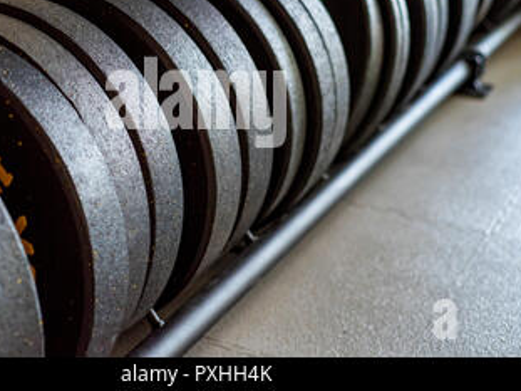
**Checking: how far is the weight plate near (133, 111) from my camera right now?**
1.52m

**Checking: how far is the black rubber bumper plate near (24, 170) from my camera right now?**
1.42m

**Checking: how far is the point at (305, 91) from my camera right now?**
1.85m

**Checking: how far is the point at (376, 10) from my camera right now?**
2.04m

